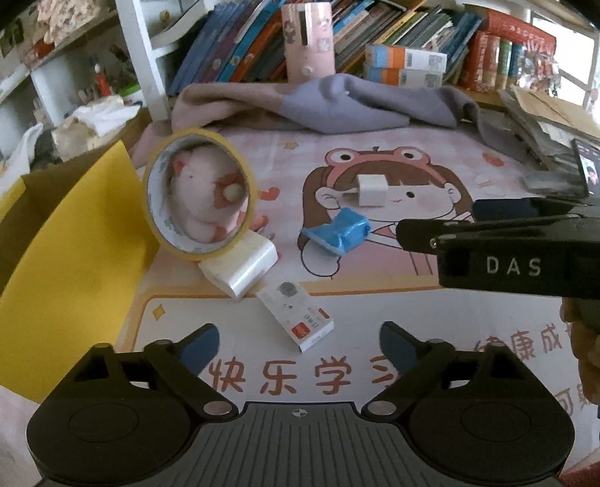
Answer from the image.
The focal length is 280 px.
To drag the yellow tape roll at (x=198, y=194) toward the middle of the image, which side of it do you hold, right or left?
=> right
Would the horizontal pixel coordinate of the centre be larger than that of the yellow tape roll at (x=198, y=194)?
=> yes
